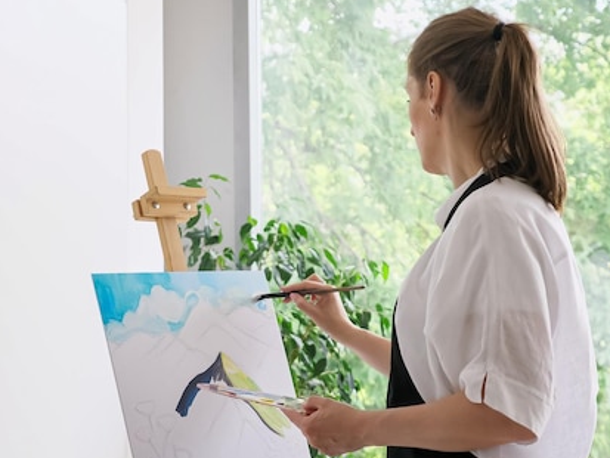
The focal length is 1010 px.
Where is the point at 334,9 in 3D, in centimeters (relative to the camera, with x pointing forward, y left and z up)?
(350, -10, 76)

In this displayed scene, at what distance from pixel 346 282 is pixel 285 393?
3.42ft

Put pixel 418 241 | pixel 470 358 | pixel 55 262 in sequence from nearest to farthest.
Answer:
pixel 470 358, pixel 55 262, pixel 418 241

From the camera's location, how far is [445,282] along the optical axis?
1.50 metres

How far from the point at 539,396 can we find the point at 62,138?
4.47 ft

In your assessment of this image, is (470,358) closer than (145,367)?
Yes

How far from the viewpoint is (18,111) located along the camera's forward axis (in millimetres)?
2122

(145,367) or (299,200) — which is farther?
(299,200)

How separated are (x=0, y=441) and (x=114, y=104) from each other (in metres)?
0.99

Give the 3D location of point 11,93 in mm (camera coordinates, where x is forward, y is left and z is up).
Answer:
(2085, 606, 279)

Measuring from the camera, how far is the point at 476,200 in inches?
59.3

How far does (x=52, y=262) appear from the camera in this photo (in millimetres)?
2256

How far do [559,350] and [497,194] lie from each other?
0.86 feet

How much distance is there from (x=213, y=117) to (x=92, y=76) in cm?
112

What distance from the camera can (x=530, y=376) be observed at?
4.65 feet

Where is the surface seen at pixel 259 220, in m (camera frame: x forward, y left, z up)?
(3.62, 0.16, 0.03)

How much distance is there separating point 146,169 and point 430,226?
1.43m

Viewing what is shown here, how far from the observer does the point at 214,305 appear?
2.03m

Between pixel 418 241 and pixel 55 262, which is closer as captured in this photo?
pixel 55 262

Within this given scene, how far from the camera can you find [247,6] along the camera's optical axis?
3.61 meters

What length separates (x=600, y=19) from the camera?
2.99 metres

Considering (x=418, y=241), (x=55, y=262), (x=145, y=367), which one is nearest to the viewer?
(x=145, y=367)

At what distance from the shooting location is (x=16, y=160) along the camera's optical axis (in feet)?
6.97
